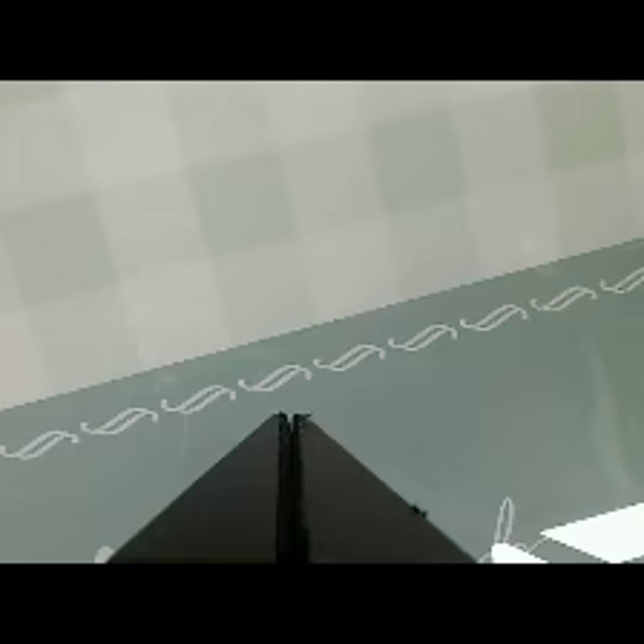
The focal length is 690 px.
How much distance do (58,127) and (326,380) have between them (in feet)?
0.514

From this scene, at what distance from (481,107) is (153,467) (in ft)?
0.712

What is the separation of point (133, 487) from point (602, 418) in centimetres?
22.7

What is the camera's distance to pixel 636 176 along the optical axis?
32.5 cm

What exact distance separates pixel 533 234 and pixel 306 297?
0.111 metres

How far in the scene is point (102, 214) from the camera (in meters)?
0.289

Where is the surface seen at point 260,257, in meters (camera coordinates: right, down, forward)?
(-0.018, -0.033, 0.303)

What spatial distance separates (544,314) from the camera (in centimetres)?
32.8

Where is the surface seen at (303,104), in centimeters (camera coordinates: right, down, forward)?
(0.1, -9.7, 29.4)

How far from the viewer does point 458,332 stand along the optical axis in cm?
32.3

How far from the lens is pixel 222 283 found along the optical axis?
0.302 m

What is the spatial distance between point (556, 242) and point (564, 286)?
0.021 m

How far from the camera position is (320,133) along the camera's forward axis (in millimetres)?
297

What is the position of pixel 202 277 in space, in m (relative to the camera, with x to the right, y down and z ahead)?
(-0.042, -0.024, 0.301)

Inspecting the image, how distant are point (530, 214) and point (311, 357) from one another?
121mm

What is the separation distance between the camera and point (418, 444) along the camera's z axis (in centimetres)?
32.8

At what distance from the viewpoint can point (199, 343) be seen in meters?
0.305

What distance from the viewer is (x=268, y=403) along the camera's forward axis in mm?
314
